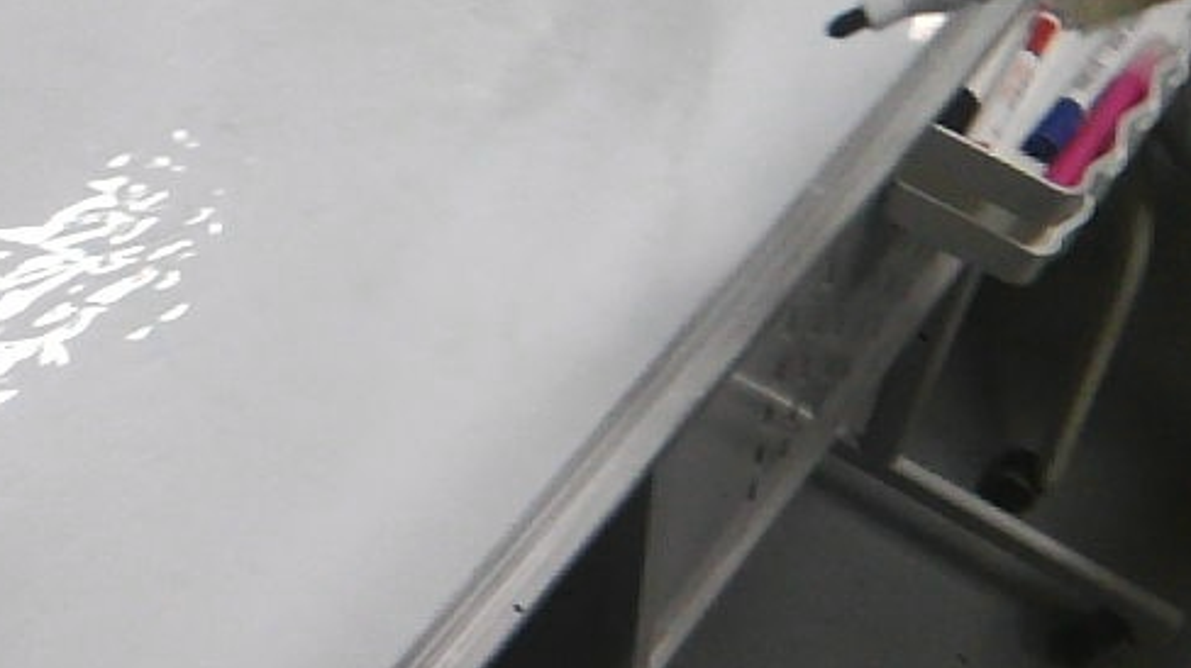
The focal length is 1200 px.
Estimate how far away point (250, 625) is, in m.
0.273
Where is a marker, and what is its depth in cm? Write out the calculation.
Location: (1126, 93)
Edge pixels: (1062, 183), (1162, 39)
Apparent size = √((1162 − 1062)² + (183 − 39)²) = 175 px
True size ≈ 7.8 cm
Distance = focal length × true size / apparent size = 1200 × 7.8 / 175 = 53.5 cm
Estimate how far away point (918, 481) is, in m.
1.159
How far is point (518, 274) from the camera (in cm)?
31.0
